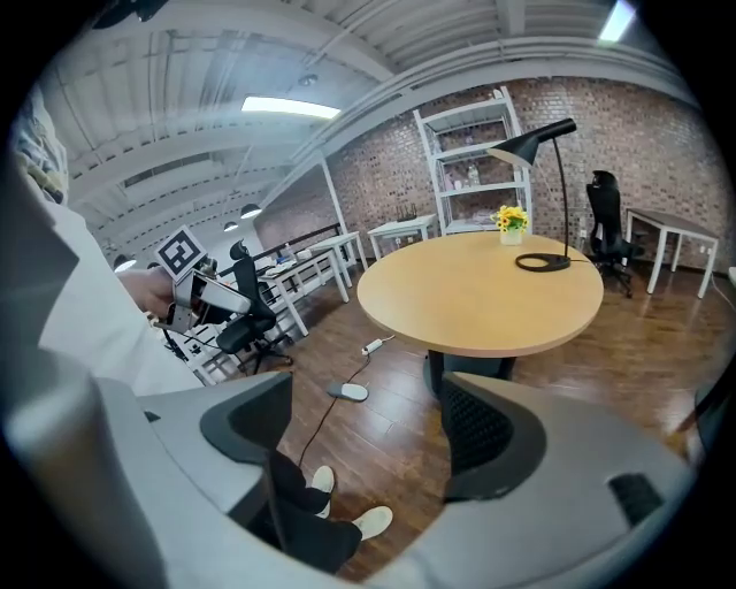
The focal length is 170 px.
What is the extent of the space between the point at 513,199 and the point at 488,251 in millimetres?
1968

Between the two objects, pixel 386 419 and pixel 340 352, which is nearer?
pixel 386 419

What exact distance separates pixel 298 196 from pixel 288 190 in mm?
440

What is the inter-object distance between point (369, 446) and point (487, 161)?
3226mm

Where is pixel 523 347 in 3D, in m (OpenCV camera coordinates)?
(0.378, 0.143, 0.317)

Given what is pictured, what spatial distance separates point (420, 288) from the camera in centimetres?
69.5

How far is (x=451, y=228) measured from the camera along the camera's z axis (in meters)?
2.040

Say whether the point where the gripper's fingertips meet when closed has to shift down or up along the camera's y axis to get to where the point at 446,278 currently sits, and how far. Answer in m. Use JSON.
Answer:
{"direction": "up", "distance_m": 0.093}

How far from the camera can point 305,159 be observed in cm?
307.7

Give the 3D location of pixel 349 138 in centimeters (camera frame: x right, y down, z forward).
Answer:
(-30.6, -269.3, 253.3)

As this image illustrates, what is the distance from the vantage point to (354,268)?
3.572 meters

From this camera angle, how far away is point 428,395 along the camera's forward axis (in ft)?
3.379

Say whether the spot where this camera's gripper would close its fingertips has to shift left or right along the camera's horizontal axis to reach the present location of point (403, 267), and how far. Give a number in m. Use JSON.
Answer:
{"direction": "right", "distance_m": 0.207}

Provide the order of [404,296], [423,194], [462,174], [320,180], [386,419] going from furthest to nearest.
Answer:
[320,180] → [423,194] → [462,174] → [386,419] → [404,296]

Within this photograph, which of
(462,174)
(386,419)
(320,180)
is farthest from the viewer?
(320,180)

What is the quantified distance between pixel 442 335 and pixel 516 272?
453 millimetres

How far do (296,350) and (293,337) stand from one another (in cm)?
26.3

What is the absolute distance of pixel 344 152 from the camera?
9.059ft

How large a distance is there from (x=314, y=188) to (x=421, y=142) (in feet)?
8.069

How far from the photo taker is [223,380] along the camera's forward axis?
63.60 inches

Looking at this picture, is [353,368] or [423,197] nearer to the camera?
[353,368]

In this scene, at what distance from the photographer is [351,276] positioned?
10.578ft

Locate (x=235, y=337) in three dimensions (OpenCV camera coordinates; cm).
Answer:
(-124.8, 47.1, 138.8)

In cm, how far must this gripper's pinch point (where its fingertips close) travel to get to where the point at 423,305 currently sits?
52.5

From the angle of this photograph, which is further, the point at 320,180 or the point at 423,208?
the point at 320,180

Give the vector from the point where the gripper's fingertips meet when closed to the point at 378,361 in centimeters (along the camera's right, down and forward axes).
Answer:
(11.7, 57.5, 130.2)

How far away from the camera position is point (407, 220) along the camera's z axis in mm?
2435
